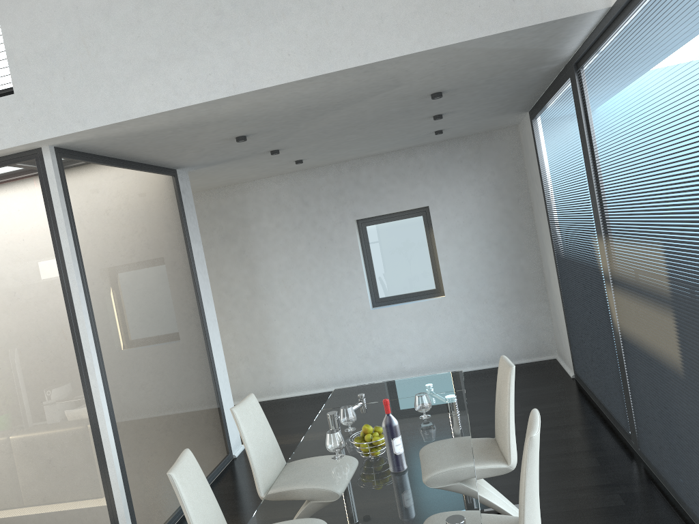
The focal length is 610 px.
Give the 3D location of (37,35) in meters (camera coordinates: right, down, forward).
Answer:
(-1.81, -1.32, 3.51)

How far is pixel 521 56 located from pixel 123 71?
7.76ft

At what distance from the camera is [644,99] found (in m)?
2.88

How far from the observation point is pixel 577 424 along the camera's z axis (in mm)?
4838

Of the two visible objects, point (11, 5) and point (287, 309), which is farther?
point (287, 309)

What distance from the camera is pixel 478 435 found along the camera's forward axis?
5.01 meters

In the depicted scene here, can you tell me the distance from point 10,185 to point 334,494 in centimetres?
279

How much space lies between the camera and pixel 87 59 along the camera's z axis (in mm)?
3476

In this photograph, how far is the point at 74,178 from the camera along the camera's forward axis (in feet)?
12.9

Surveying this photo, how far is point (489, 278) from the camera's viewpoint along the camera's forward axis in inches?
277

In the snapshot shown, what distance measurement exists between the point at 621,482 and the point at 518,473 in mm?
667

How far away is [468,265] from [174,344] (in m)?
3.61

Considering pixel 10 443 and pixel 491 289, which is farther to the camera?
pixel 491 289

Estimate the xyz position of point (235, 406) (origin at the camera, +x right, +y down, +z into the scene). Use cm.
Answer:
(-67, 85, 353)

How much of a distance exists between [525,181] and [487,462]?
4.35 meters

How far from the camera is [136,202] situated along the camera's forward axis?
184 inches

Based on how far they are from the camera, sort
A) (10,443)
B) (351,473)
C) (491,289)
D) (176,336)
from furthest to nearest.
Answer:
1. (491,289)
2. (176,336)
3. (10,443)
4. (351,473)

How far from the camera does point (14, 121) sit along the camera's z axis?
3.57 m

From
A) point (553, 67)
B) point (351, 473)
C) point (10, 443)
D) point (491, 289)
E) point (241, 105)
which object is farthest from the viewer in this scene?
point (491, 289)

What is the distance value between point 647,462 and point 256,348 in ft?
15.6

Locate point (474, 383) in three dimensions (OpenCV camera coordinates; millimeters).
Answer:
(1362, 1317, 6581)

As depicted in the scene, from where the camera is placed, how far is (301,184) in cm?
730

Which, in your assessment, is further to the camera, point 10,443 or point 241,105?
point 10,443
